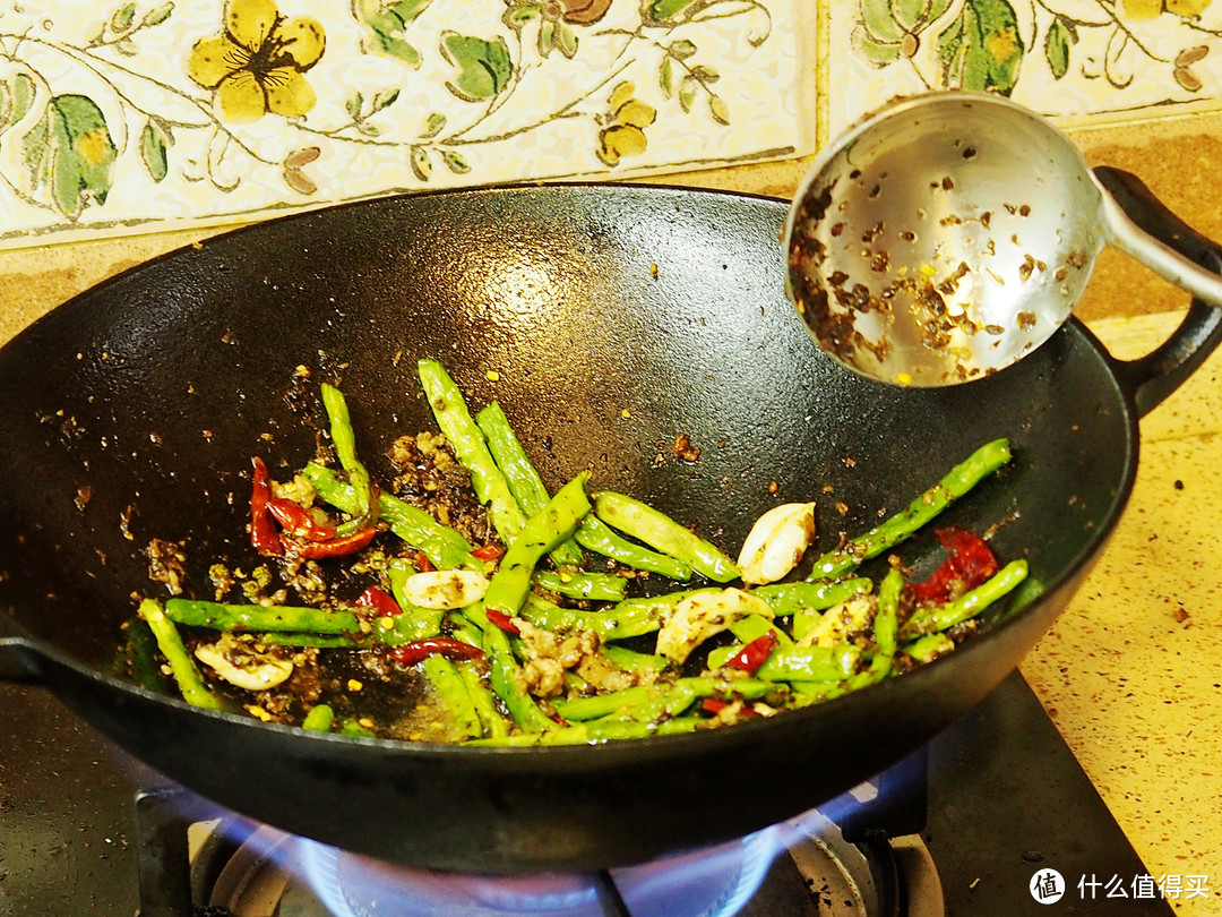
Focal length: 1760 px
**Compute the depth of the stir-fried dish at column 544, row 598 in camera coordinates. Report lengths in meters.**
Estimated at 0.543 m.

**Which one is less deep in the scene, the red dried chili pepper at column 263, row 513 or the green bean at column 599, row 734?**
It's the green bean.

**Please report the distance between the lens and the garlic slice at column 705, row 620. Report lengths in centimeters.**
That's 51.2 cm.

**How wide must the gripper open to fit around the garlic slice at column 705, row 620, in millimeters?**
Roughly 13 mm.

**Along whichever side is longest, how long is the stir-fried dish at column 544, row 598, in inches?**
My estimate is 10.1 in.

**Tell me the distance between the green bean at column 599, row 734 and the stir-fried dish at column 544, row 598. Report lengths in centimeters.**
Close to 9.2 cm.

